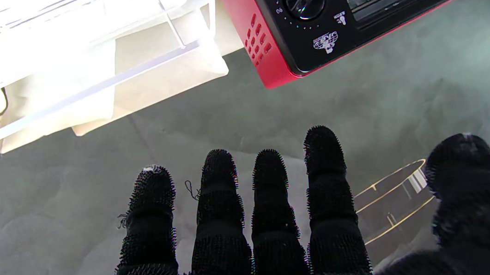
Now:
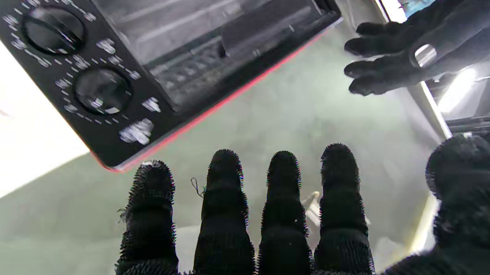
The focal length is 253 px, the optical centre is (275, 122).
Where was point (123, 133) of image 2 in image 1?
[314, 40]
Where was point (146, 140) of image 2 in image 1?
[330, 50]
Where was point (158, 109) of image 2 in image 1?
[343, 22]
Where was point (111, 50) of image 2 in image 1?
out of view
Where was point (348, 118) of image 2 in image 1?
[482, 85]
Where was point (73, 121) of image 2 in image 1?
[278, 22]
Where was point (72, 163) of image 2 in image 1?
[216, 81]
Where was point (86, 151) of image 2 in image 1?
[227, 73]
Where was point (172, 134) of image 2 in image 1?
[350, 50]
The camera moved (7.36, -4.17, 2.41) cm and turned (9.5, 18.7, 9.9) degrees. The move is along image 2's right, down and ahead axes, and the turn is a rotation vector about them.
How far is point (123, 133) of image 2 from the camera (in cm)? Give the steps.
Match in image 1: (314, 40)
Lens distortion: small
With the camera's turn undone = (314, 40) rotated by (-9.5, -18.7, -9.9) degrees = (220, 86)
Shift in x = 220 − 123 = 97 px
Pixels from centre = 220 − 275 = -55 px
Depth = (focal length × move right − pixels from centre × move ahead) / shift = (253 × 7.36 − (-55) × 2.41) / 97 = (1862.08 − (-132.55)) / 97 = 1994.63 / 97 = 20.6 cm
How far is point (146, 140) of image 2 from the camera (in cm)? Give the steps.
Match in image 1: (330, 50)
Lens distortion: small
With the camera's turn undone = (330, 50) rotated by (-9.5, -18.7, -9.9) degrees = (237, 93)
Shift in x = 237 − 146 = 91 px
Pixels from centre = 237 − 275 = -38 px
Depth = (focal length × move right − pixels from centre × move ahead) / shift = (253 × 7.36 − (-38) × 2.41) / 91 = (1862.08 − (-91.58)) / 91 = 1953.66 / 91 = 21.5 cm
